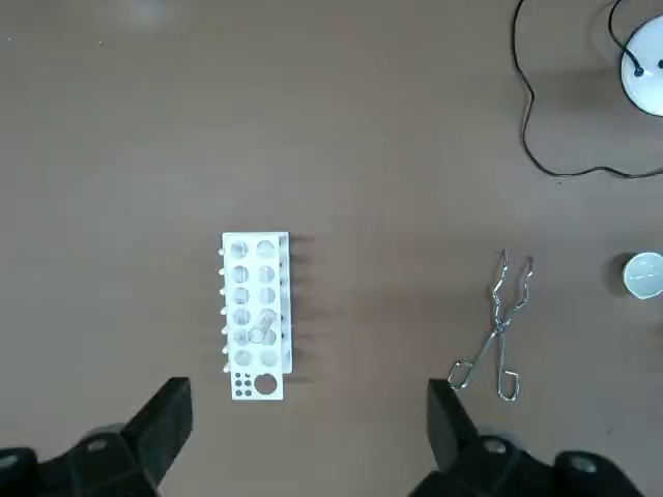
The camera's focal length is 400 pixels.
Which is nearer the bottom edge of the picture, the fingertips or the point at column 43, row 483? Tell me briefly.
The point at column 43, row 483 is nearer the bottom of the picture than the fingertips.
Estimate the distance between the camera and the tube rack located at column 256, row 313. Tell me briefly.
527 millimeters or so.
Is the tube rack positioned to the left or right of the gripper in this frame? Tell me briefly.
Going by the photo, left.
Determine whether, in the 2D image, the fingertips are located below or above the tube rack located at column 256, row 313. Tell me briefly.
The fingertips appear below the tube rack located at column 256, row 313 in the 2D image.
